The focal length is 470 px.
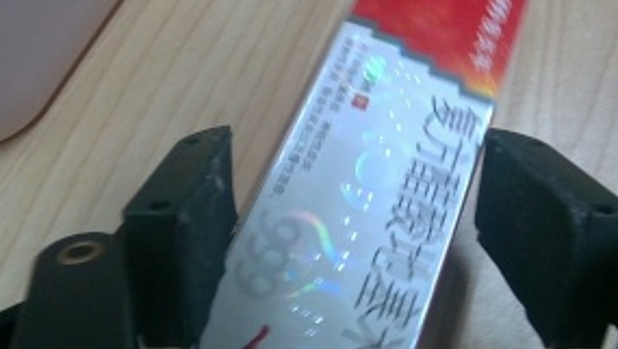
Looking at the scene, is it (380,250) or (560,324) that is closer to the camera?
(560,324)

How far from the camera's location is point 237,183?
12.0 centimetres

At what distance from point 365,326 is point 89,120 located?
9.3 centimetres

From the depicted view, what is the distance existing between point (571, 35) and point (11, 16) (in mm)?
149

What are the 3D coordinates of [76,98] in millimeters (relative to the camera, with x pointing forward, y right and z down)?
(133, -66, -22)

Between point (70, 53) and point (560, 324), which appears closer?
point (560, 324)

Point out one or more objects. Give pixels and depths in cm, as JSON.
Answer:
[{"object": "carton", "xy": [376, 204], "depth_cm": 9.5}]

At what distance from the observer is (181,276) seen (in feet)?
0.227

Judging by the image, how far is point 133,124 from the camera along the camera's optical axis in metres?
0.130

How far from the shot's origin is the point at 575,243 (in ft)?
0.218

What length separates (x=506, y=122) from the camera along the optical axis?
0.126m

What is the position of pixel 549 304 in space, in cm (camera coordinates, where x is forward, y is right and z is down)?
(7.3, 3.7, 2.0)

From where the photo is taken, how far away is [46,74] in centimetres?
12.6

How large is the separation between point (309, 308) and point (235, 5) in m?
0.097

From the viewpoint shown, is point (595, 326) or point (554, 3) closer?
point (595, 326)

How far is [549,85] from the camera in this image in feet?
0.426

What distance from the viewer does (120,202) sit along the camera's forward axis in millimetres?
122

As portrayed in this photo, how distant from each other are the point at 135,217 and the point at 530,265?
2.46 inches
